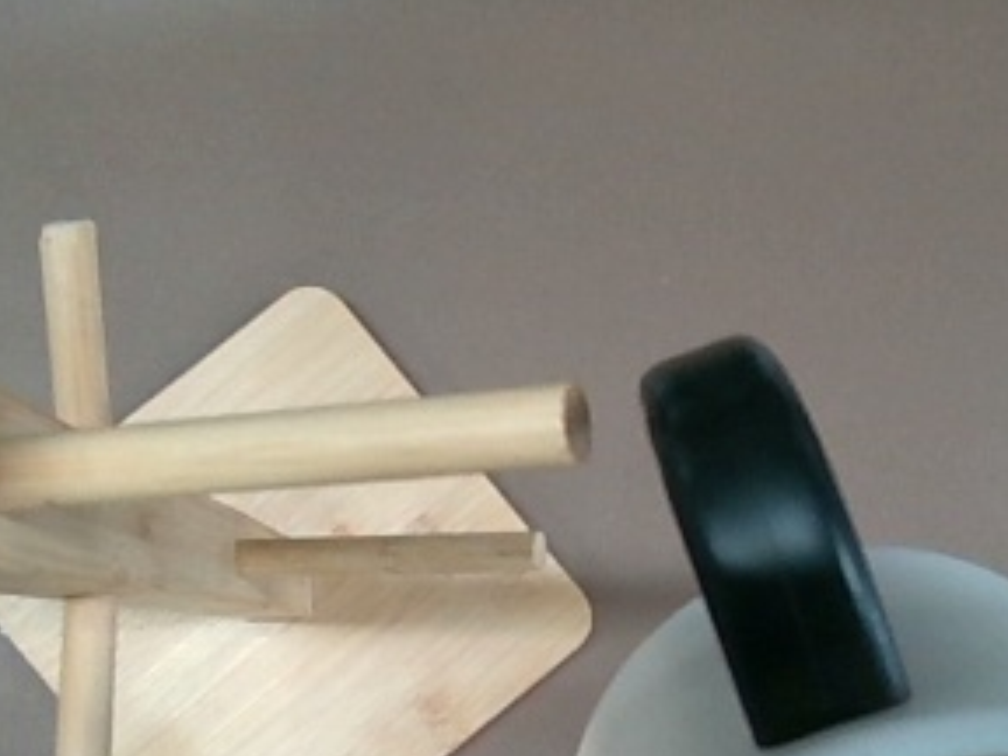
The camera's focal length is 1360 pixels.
In reality, the black handle located at (768,540) is 1.6 cm wide.
The true length of the black handle located at (768,540), not its pixel size, is 4.0 cm.
Comparing how far the rack peg located at (281,449) and the black handle located at (768,540) are from the camera, the nearer is the black handle.
